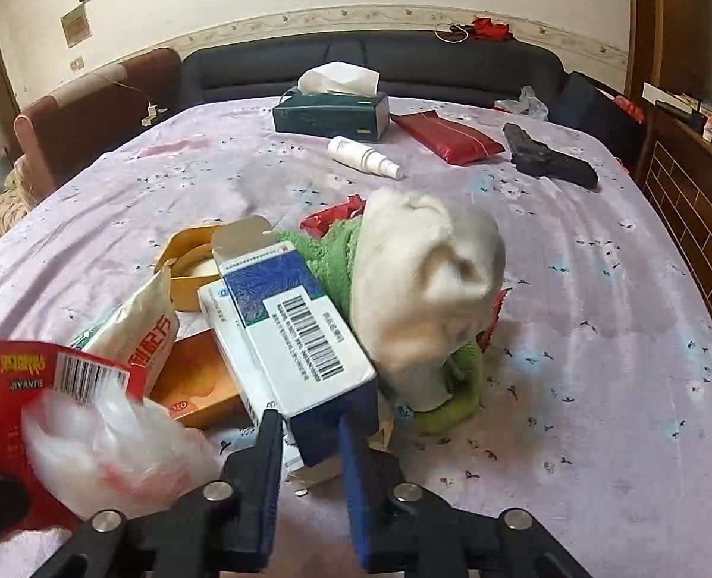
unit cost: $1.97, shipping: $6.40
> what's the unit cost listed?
$1.97
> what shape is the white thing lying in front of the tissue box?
roughly cylindrical, like a bottle
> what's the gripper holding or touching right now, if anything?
looks like a blue and white box
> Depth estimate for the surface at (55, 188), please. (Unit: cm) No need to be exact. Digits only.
118
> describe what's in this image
A gripper's jaws reach toward a pile of boxes, packets and cloths on a bed with a pale floral sheet, with a tissue box and a black gun-shaped object further back.
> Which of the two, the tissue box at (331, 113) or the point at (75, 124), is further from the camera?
point at (75, 124)
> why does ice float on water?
Ice is less dense than liquid water because water expands when it freezes.
